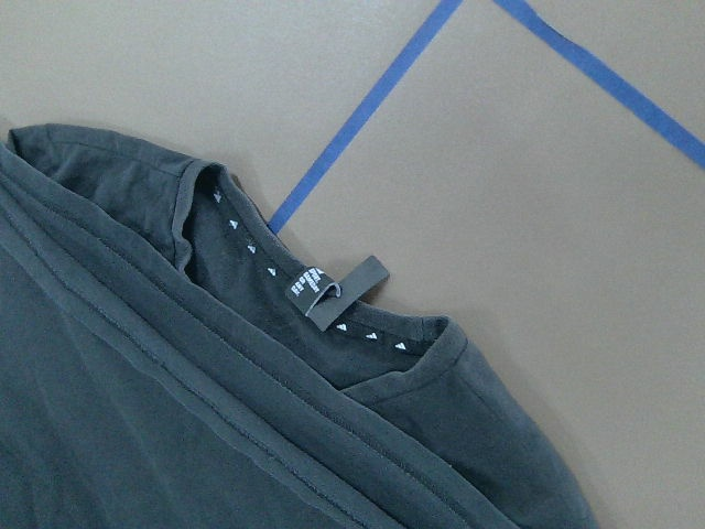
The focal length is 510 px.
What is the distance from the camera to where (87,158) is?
35.4 centimetres

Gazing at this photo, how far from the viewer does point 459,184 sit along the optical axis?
29.5 centimetres

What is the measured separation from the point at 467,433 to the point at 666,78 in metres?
0.220

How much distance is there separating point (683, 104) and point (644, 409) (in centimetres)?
16.3

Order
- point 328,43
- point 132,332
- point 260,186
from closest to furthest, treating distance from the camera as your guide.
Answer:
point 328,43 → point 260,186 → point 132,332

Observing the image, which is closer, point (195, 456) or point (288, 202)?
point (288, 202)

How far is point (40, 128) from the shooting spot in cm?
37.2

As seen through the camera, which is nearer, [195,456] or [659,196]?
[659,196]

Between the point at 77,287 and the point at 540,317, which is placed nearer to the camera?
the point at 540,317

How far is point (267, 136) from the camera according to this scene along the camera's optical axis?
0.325 m

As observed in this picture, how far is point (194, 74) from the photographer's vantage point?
0.336 m

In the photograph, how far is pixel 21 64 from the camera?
0.375m

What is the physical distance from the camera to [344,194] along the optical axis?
12.36 inches

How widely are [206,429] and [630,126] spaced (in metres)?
0.317

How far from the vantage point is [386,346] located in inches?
12.21

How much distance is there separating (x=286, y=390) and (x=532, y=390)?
0.491 ft

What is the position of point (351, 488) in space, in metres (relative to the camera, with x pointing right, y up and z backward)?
(-0.001, -0.140, -0.315)

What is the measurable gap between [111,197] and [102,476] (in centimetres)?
20.7

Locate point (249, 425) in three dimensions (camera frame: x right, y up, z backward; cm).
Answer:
(-6.8, -10.6, -33.3)

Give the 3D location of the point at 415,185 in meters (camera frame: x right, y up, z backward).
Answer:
(0.037, 0.046, -0.302)

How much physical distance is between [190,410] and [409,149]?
0.226 m

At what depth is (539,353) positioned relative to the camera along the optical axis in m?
0.290

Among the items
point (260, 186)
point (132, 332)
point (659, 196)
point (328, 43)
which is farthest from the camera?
point (132, 332)
